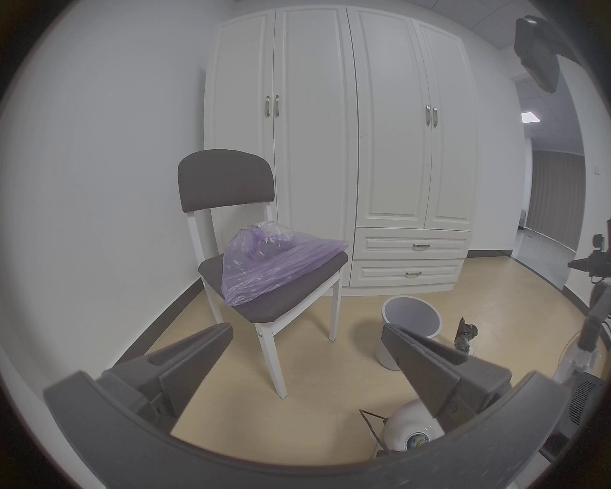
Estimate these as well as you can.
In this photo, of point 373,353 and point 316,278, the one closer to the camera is point 316,278.
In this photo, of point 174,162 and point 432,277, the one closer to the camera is point 174,162.
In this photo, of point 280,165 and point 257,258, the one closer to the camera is point 257,258.
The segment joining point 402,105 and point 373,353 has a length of 1.155 m.
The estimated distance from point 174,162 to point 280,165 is 0.644 m.
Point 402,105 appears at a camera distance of 0.572 m.
